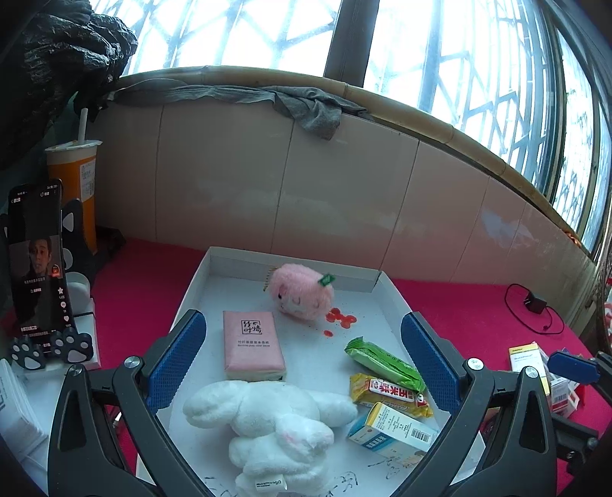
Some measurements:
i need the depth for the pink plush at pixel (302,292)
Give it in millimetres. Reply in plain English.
The camera is separated from the pink plush at pixel (302,292) by 245 mm.
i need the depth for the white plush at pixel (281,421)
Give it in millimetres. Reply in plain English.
The camera is separated from the white plush at pixel (281,421) by 107 mm.
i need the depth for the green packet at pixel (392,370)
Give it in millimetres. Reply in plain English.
The camera is separated from the green packet at pixel (392,370) by 191 mm.
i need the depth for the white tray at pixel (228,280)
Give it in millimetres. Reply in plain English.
The camera is separated from the white tray at pixel (228,280) by 304 mm.
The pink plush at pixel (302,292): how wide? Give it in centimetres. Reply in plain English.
The real-world width of the pink plush at pixel (302,292) is close to 7.2 cm.
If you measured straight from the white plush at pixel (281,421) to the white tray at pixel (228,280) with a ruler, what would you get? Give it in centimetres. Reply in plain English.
The vector from the white plush at pixel (281,421) to the white tray at pixel (228,280) has a length of 22.3 cm.
